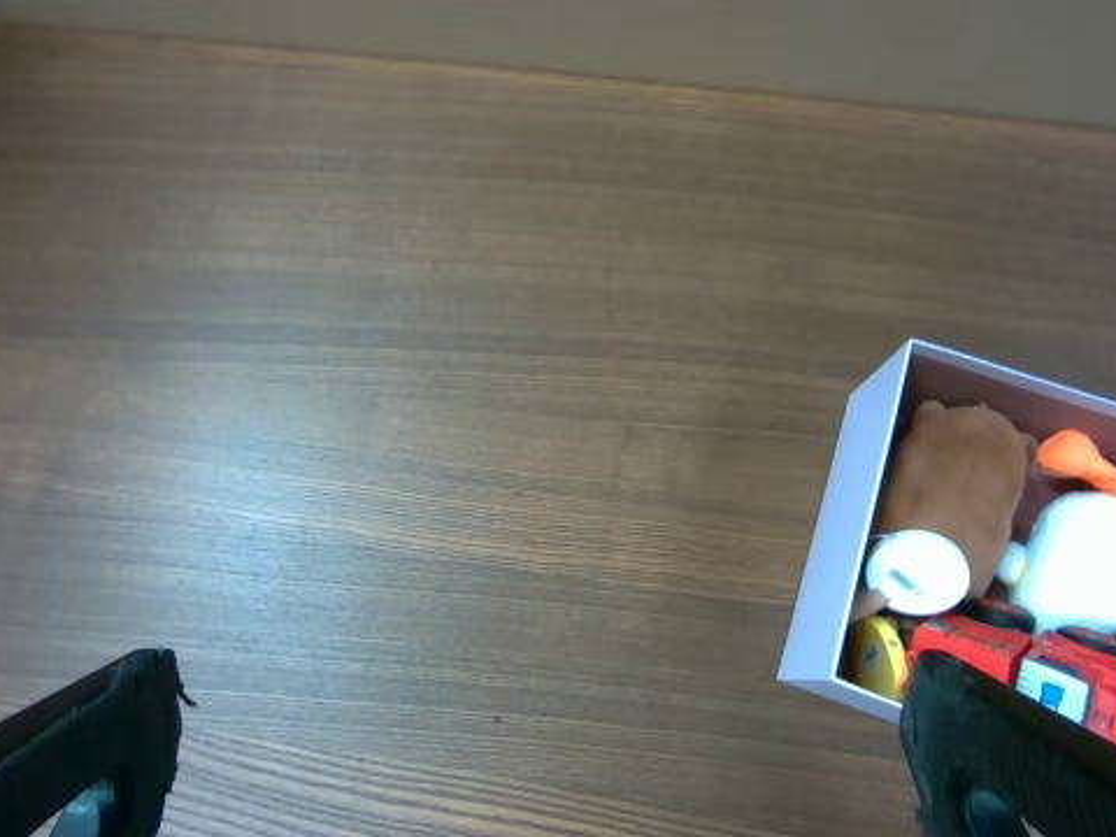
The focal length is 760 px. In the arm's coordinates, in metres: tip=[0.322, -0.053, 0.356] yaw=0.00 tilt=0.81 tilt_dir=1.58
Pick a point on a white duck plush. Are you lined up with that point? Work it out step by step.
White duck plush: at (1107, 573)
Going straight down, the gripper lands at: (554, 693)
Offset right in the picture ≈ 0.296 m
Offset up in the picture ≈ 0.060 m
Picture right, in the arm's axes = (cos(yaw), sin(yaw)) = (cos(0.00), sin(0.00)) = (1.000, 0.000)
Picture up, in the arm's axes = (-sin(yaw), cos(yaw)) = (0.000, 1.000)
Move = offset right * picture right + offset up * picture up = 0.296 * (1.000, 0.000) + 0.060 * (0.000, 1.000) = (0.296, 0.060) m
New position = tip + move = (0.322, -0.053) + (0.296, 0.060) = (0.618, 0.007) m
Length of the move = sqrt(0.296^2 + 0.060^2) = 0.302 m
Lined up (within 0.02 m)? 0.302 >= 0.02, so no
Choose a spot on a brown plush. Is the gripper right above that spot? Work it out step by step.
Brown plush: at (952, 491)
Going straight down, the gripper lands at: (554, 693)
Offset right in the picture ≈ 0.209 m
Offset up in the picture ≈ 0.100 m
Picture right, in the arm's axes = (cos(yaw), sin(yaw)) = (cos(0.00), sin(0.00)) = (1.000, 0.000)
Picture up, in the arm's axes = (-sin(yaw), cos(yaw)) = (0.000, 1.000)
Move = offset right * picture right + offset up * picture up = 0.209 * (1.000, 0.000) + 0.100 * (0.000, 1.000) = (0.209, 0.100) m
New position = tip + move = (0.322, -0.053) + (0.209, 0.100) = (0.531, 0.047) m
Length of the move = sqrt(0.209^2 + 0.100^2) = 0.232 m
Lined up (within 0.02 m)? 0.232 >= 0.02, so no
